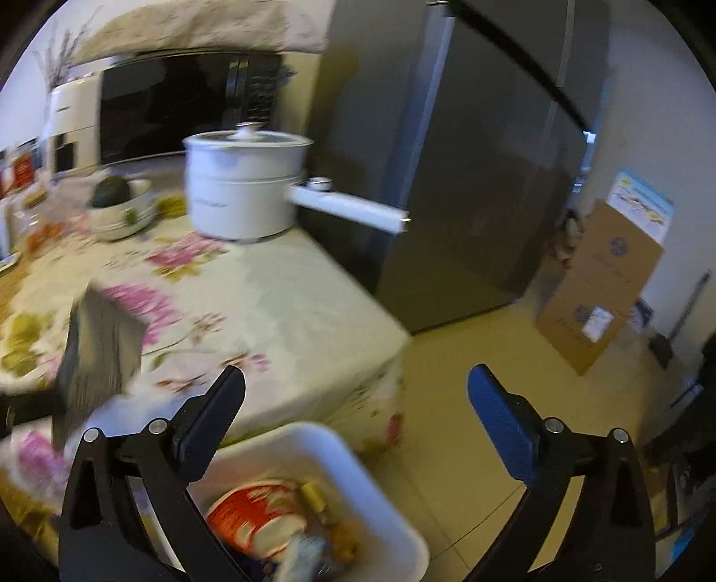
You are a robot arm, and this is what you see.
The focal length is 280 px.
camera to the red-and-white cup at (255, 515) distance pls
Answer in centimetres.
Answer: About 22.6 centimetres
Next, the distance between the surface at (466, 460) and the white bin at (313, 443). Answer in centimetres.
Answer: About 42.5 centimetres
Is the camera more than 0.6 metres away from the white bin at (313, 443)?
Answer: No
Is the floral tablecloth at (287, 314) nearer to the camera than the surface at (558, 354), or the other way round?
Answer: The floral tablecloth at (287, 314)
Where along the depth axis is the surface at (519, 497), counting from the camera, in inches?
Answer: About 16.6 inches
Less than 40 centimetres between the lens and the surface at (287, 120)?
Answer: No
